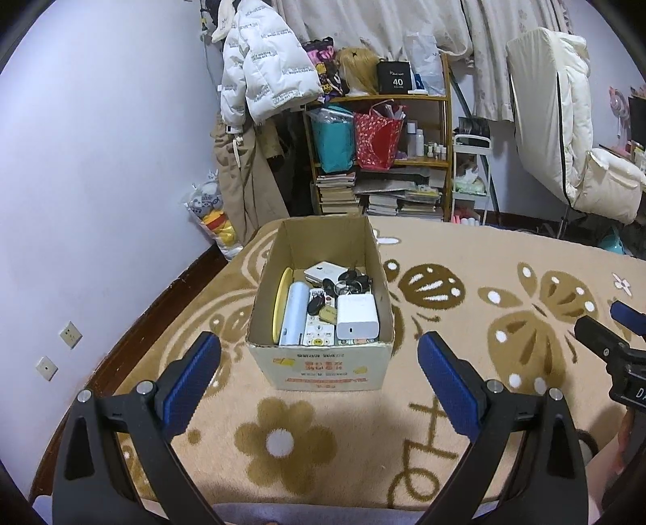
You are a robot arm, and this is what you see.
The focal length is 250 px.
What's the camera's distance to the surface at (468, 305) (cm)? The surface at (468, 305) sits about 35.1 cm away.
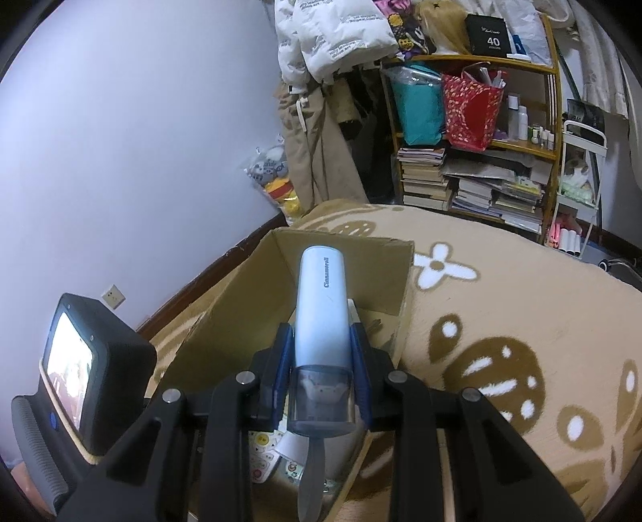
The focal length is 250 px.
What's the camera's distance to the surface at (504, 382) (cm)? The surface at (504, 382) sits about 17.1 cm away.
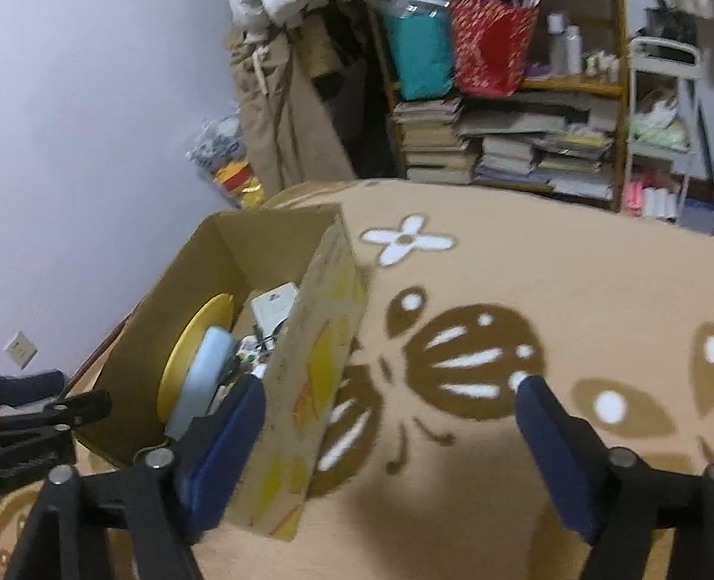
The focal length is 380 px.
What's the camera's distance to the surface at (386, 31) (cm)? The surface at (386, 31) sits about 88.3 cm away.
